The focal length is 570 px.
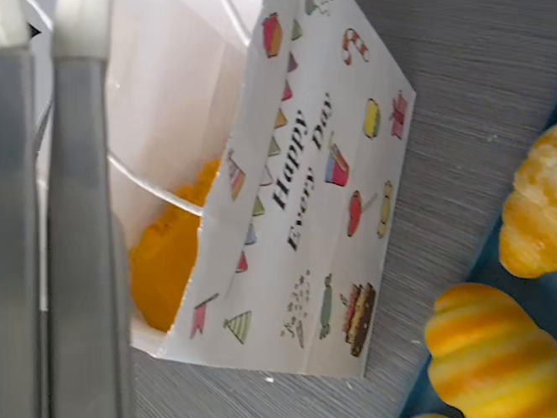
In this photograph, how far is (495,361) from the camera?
416 millimetres

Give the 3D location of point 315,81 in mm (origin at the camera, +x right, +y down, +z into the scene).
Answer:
(18, -66, 338)

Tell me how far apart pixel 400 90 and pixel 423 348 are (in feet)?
0.57

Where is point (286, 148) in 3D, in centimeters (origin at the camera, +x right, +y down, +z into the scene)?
(0.2, -3.0, 32.1)

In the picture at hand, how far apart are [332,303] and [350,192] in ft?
0.22

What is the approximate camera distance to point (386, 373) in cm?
49.2

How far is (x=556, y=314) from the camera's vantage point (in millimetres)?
459

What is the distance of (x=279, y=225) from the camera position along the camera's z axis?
1.075 ft

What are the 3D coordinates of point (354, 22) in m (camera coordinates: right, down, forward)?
(0.043, -0.107, 0.377)

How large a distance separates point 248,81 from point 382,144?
0.674ft

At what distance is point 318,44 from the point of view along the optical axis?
33.4 centimetres

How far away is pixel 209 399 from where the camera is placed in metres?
0.54

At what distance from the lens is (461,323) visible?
0.43 metres

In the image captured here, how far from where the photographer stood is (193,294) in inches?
10.18

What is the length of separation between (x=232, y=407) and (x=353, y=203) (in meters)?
0.22

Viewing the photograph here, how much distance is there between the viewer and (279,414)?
0.52 meters
